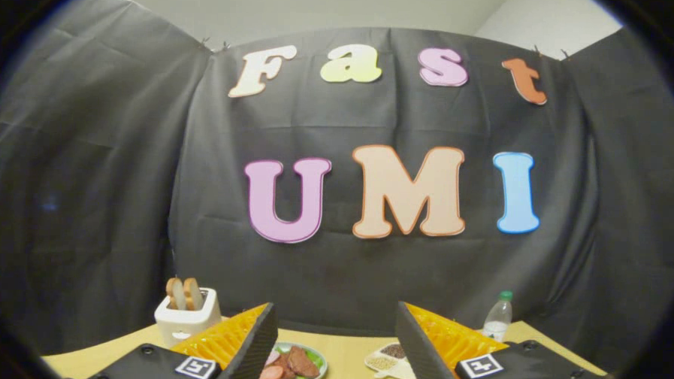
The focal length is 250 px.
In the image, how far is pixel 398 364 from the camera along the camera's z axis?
41.2 centimetres

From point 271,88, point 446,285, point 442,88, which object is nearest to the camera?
point 446,285

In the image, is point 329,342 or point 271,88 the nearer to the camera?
point 329,342

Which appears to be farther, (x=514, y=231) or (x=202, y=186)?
(x=202, y=186)

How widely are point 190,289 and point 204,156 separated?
1.850ft

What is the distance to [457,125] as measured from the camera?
696 mm

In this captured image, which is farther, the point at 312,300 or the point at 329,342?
the point at 312,300

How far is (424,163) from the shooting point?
69.6 centimetres

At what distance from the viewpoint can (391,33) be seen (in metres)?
0.780

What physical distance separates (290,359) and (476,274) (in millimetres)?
593

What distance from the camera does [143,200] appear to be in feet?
2.199

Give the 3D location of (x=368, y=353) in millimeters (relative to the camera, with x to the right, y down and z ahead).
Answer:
(78, 472, 486)

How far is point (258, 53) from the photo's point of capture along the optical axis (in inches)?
33.34

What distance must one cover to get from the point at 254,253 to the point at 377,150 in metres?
0.533

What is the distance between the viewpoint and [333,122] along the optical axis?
0.754 metres

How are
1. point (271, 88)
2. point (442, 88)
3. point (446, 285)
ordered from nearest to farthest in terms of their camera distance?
point (446, 285) < point (442, 88) < point (271, 88)

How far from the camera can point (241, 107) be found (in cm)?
81.4

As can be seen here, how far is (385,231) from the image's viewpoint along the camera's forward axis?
2.263 ft

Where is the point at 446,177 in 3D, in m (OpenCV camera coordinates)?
(0.324, -0.047, 0.680)

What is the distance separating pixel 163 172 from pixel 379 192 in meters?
0.771

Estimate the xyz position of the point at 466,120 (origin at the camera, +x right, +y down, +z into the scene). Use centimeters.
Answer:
(41.3, -26.4, 69.3)

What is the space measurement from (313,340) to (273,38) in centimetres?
130.3

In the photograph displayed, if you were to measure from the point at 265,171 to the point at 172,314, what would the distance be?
0.551m
